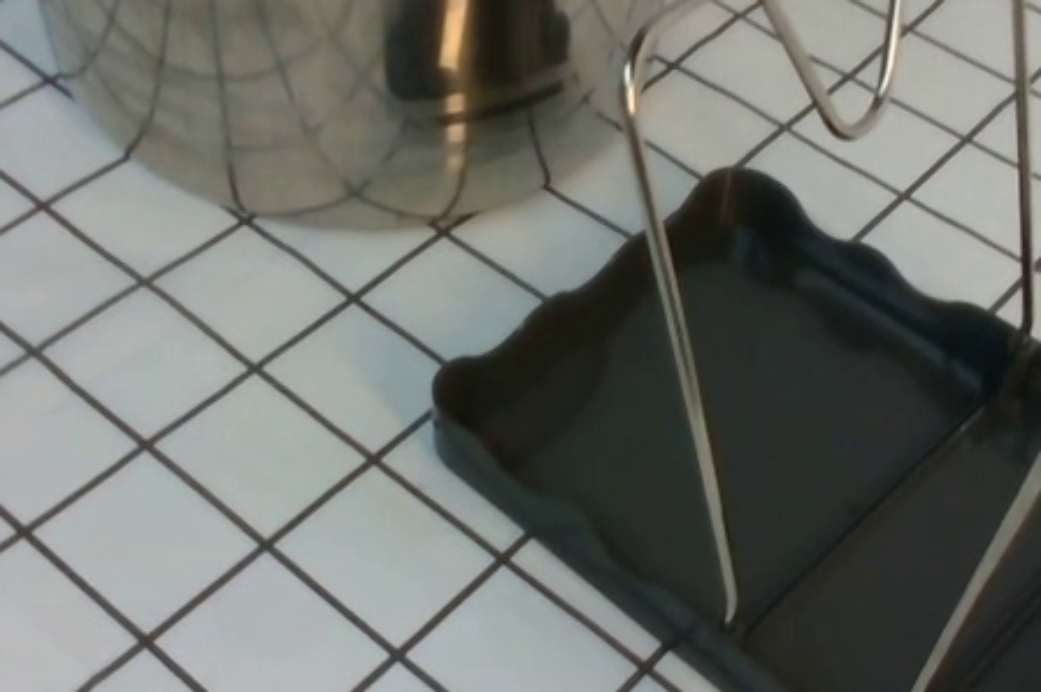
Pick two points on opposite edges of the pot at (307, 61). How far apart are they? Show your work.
Real size: about 17.5 cm
Opposite edges: (56, 63), (619, 63)
Size in pixels = 619 - 56 = 563 px
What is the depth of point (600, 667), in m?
0.357
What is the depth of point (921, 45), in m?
0.520
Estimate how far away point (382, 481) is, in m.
0.388
